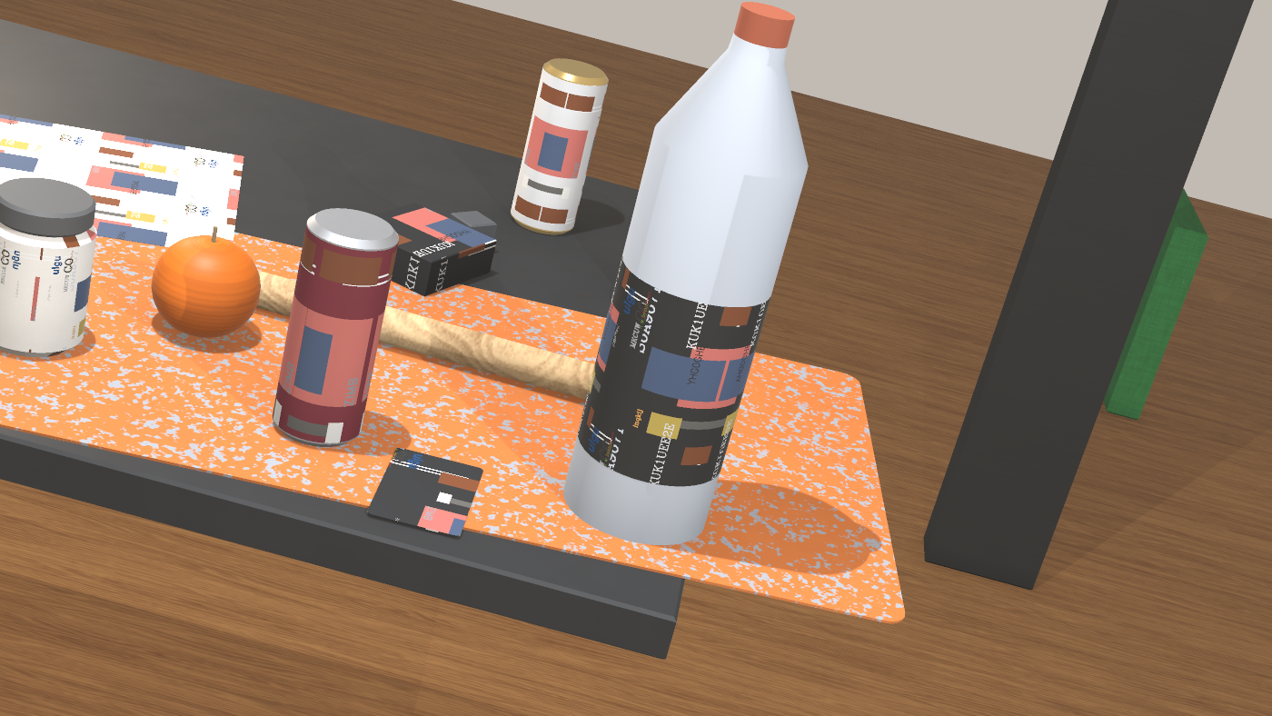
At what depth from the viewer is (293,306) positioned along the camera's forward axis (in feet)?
3.574

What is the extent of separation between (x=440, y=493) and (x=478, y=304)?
0.289m

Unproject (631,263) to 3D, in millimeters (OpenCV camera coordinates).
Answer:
(-3, -53, 1055)

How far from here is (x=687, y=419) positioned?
1.068m

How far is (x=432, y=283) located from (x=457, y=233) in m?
0.063

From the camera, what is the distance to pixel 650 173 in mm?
1037

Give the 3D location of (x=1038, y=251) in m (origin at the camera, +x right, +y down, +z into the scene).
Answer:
(0.620, -0.164, 2.903)

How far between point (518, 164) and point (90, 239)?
0.600 meters

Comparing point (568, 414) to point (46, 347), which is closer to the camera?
point (46, 347)

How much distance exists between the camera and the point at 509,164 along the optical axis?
1659mm

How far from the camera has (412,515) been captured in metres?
1.065

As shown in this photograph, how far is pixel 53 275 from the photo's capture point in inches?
43.50

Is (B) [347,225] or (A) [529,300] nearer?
(B) [347,225]

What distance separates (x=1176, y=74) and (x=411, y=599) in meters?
1.350

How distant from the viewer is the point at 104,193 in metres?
1.382

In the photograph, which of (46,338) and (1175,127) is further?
(1175,127)

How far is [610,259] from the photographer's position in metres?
1.509

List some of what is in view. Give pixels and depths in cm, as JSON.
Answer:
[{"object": "jar", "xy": [44, 265], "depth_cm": 110.0}, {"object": "box", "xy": [436, 250], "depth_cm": 136.0}]
